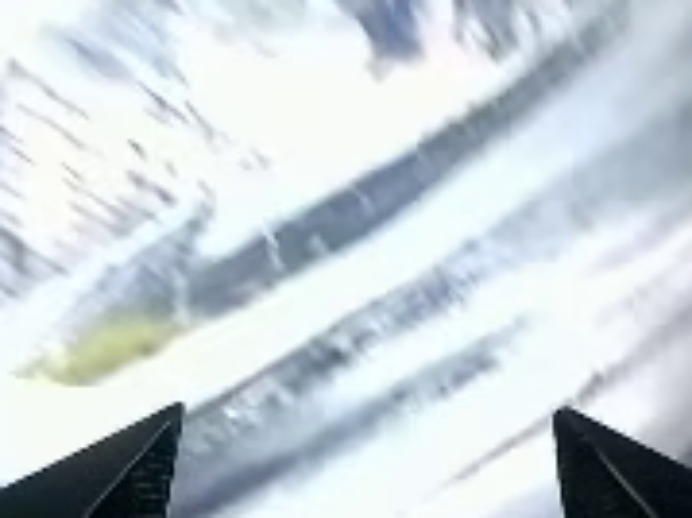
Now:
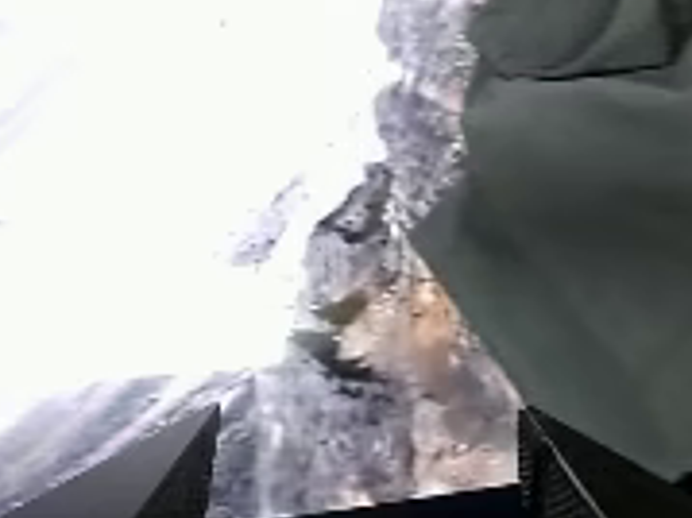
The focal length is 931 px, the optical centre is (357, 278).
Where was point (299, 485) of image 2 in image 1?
out of view
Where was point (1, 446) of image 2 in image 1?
out of view
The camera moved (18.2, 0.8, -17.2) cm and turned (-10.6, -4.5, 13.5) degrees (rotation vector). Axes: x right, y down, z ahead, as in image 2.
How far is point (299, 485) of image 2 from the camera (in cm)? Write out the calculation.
Match in image 1: out of view, so can't triangulate
Depth: about 44.6 cm
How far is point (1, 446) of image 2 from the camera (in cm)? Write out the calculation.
Match in image 1: out of view, so can't triangulate
Depth: about 44.3 cm
